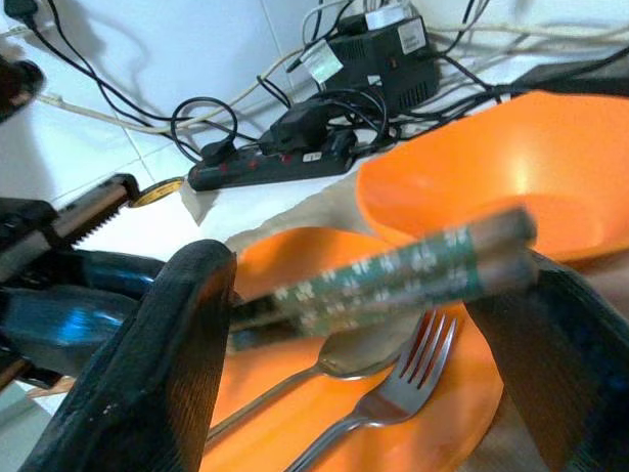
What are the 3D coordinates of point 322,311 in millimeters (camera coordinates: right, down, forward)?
(2, 15, 82)

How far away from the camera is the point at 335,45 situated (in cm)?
55.4

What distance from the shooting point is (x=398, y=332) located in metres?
0.210

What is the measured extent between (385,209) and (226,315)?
186 mm

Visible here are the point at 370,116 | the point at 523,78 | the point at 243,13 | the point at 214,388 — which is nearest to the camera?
the point at 214,388

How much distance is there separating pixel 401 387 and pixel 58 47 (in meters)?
0.600

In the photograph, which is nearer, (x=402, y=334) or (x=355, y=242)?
(x=402, y=334)

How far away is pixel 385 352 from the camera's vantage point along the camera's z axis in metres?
0.203

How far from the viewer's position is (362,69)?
53.8 centimetres

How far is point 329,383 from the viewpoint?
203 millimetres

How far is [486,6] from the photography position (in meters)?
0.477

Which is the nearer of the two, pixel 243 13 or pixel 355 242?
pixel 355 242

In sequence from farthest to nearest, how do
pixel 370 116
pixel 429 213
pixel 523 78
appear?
pixel 370 116, pixel 523 78, pixel 429 213

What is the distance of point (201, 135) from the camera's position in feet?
2.171

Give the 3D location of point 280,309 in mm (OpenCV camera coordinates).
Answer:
(-7, 16, 87)

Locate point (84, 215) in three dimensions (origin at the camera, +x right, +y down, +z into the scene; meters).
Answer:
(-0.086, -0.008, 0.153)

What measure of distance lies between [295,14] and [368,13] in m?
0.184

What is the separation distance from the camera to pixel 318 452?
0.546 feet

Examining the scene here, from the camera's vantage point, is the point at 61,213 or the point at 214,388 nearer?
the point at 214,388

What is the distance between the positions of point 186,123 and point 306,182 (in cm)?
28.2

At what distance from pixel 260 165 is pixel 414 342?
0.362 meters

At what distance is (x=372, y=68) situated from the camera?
1.714 feet

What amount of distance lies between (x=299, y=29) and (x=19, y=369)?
0.667m
